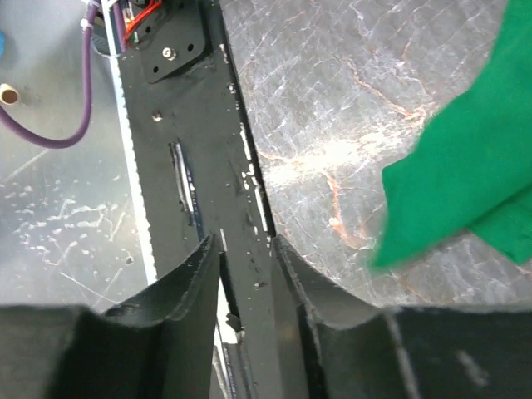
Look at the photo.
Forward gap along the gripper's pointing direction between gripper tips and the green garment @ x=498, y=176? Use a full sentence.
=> Projected onto the approach axis, the distance from the fingertips to the green garment @ x=498, y=176 comes to 4.6 cm.
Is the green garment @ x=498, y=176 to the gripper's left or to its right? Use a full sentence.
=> In the photo, the green garment @ x=498, y=176 is found to the right of the gripper.
